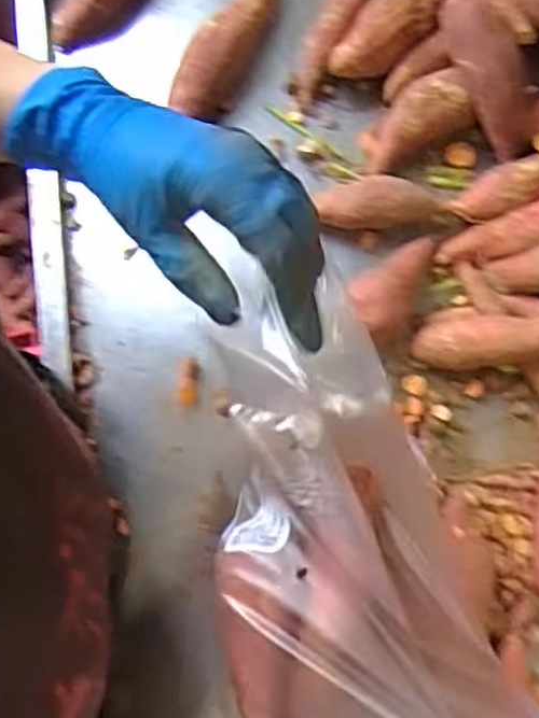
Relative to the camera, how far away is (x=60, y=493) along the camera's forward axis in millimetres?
343

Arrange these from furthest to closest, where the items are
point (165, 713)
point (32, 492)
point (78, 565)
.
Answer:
1. point (165, 713)
2. point (78, 565)
3. point (32, 492)

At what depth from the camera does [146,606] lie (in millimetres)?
541

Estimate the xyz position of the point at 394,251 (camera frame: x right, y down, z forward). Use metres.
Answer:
(0.096, -0.083, 0.573)

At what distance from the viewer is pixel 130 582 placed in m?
0.544

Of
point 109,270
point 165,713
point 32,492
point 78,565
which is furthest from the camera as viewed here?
point 109,270

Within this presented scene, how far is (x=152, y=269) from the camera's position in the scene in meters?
0.590

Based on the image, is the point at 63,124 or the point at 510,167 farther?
the point at 510,167

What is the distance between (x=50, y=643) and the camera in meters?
0.311

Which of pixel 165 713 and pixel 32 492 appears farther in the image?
pixel 165 713

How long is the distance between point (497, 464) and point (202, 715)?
0.818 ft

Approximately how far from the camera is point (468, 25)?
1.747 feet

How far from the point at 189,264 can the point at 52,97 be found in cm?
10.0

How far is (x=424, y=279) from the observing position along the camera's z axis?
1.877 feet

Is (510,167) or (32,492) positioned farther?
(510,167)

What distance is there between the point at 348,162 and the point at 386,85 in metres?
0.073

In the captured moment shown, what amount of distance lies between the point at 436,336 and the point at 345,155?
17.2 centimetres

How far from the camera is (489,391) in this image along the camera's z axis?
557 millimetres

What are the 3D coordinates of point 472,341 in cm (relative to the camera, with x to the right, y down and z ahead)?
(14.4, -1.2, 52.8)

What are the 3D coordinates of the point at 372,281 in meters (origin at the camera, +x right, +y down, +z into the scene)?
(0.075, -0.056, 0.541)

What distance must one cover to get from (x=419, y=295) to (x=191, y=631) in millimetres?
279

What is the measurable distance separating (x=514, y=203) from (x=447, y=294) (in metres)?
0.089

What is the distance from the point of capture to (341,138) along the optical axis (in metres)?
0.606
